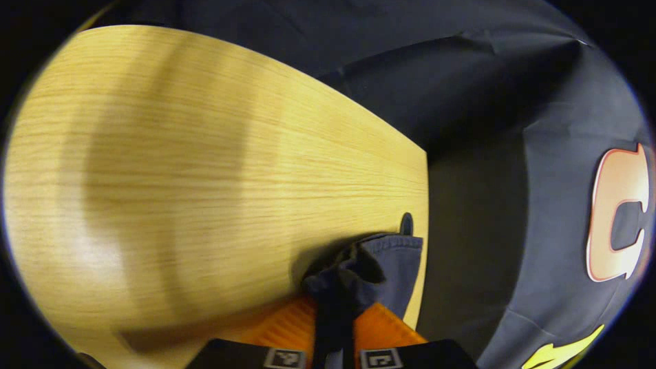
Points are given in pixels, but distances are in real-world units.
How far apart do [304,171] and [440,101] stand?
0.344 metres

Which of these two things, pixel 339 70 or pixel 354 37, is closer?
pixel 354 37

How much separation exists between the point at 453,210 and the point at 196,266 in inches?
16.05

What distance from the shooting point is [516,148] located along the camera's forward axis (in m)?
0.258

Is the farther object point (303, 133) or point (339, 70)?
point (339, 70)

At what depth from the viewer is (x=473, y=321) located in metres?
0.287

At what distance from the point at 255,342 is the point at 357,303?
0.064 metres

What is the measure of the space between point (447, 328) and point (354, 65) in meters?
0.664

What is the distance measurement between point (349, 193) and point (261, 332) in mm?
145

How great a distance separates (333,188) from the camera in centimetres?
17.7

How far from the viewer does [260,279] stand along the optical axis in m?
0.117

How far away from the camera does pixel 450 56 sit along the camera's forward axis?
0.906 ft

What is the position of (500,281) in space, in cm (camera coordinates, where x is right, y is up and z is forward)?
(30.7, -18.9, 26.4)

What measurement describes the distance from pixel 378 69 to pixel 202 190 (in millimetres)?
400

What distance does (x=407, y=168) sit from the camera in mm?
319

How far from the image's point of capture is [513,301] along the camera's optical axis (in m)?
0.233

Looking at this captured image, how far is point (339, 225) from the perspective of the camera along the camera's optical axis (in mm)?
181

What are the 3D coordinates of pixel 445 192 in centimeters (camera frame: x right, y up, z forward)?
(22.3, -1.3, 37.6)

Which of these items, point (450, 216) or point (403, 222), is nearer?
point (403, 222)

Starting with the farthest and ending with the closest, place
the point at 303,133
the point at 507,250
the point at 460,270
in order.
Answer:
the point at 460,270, the point at 507,250, the point at 303,133

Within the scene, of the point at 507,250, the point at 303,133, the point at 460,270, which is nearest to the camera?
the point at 303,133

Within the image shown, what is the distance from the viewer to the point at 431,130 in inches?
15.49

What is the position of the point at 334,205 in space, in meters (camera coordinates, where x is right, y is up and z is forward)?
(0.006, -0.019, 0.177)
